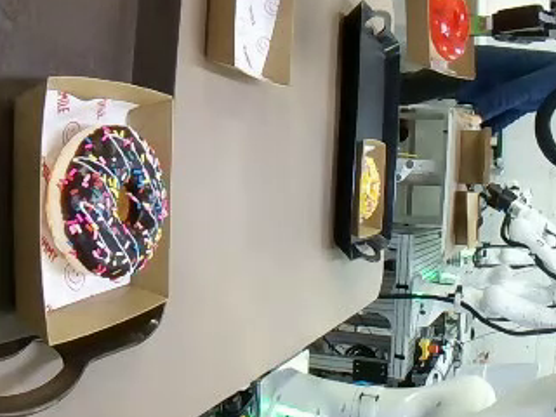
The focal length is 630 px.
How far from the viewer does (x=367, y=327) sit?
8.404ft

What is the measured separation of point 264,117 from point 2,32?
1.194 feet

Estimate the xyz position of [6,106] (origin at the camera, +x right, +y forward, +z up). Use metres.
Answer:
(-0.151, 0.325, 0.058)

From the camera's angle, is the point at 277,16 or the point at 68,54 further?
the point at 277,16

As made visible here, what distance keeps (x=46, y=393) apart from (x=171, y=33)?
259 millimetres

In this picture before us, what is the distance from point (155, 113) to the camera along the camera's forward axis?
1.377ft

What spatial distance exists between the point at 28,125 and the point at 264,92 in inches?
14.41

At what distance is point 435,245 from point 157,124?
2396 mm

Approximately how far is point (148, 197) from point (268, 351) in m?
0.358

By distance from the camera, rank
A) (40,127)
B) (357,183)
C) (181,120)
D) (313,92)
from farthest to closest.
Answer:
(357,183)
(313,92)
(181,120)
(40,127)

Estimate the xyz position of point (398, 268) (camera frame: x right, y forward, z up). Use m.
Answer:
(0.494, 2.540, -0.244)

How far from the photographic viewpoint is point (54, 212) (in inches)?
12.91

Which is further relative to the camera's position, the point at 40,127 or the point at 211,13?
the point at 211,13

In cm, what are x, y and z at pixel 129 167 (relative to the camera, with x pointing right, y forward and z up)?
(-9.0, 37.4, 2.5)

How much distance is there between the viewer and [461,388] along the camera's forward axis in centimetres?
101.6

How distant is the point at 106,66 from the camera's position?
404mm

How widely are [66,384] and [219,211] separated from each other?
26.6 centimetres

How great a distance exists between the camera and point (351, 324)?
8.554 ft

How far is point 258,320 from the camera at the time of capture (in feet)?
2.192

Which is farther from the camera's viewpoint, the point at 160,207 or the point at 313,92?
the point at 313,92

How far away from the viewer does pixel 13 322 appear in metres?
0.337

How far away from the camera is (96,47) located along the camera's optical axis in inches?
15.45

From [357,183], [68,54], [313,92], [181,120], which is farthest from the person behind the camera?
[357,183]
